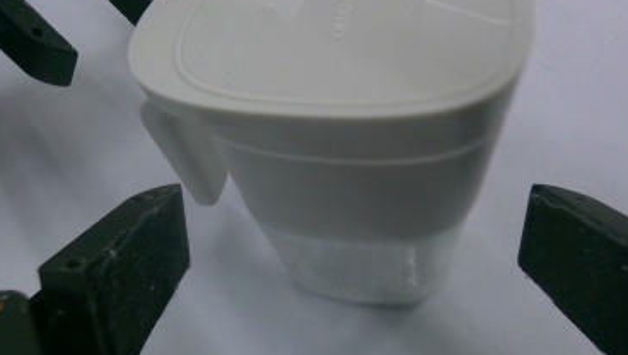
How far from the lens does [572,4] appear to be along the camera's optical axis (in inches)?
9.38

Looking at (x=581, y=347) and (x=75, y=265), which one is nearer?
(x=75, y=265)

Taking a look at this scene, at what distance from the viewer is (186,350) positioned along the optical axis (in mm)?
157

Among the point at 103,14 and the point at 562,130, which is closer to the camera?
the point at 562,130

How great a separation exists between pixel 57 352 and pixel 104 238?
0.064ft

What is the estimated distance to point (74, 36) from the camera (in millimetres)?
328

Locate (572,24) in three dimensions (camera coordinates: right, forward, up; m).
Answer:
(0.162, 0.227, 0.096)

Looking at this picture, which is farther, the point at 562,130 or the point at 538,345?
the point at 562,130

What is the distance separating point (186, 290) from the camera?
17.2cm

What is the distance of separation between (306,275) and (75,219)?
14.3cm

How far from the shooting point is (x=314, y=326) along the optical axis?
0.152 m

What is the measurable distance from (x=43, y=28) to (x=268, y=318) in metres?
0.145

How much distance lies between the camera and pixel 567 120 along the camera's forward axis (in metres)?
0.187

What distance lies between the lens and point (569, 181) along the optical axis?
16.8 cm

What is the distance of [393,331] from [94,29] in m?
0.347

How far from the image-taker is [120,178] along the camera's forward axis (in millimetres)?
222

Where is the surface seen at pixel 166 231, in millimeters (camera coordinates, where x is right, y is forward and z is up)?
(-33, 83, -12)
